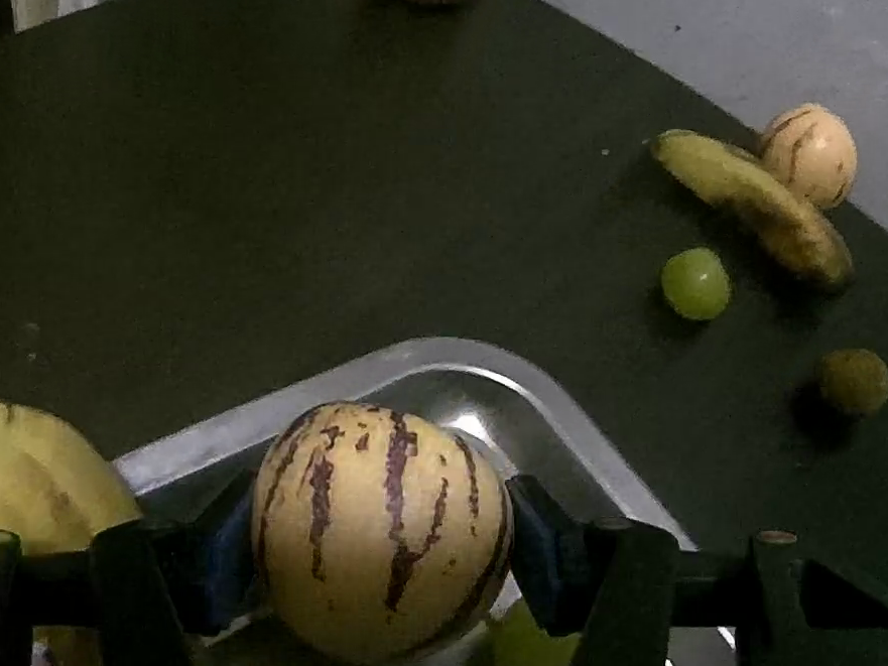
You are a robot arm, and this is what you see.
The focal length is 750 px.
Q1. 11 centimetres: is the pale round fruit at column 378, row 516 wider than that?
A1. No

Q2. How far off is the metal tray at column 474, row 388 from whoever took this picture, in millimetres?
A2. Close to 208 millimetres.

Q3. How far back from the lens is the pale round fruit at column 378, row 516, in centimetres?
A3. The camera is 12.2 centimetres from the pale round fruit at column 378, row 516.

